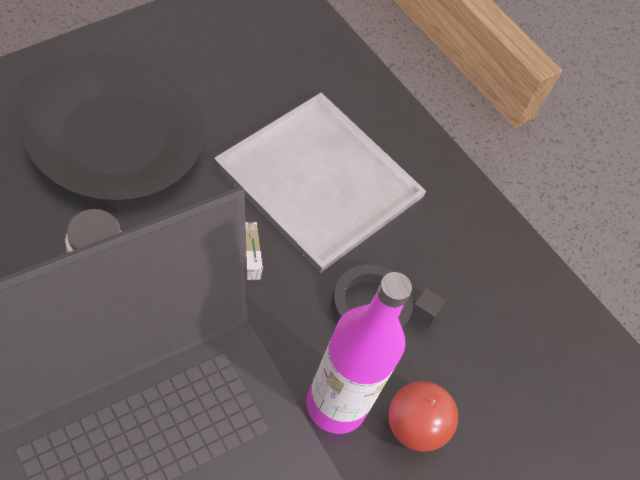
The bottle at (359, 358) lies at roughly 0.96 m from the camera.
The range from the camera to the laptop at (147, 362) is 1.10 m.
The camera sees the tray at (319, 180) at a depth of 1.31 m.
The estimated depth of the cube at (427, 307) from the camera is 1.20 m.
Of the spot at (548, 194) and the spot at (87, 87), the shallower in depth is the spot at (87, 87).
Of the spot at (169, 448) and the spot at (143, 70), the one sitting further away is the spot at (143, 70).
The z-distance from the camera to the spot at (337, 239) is 1.26 m.
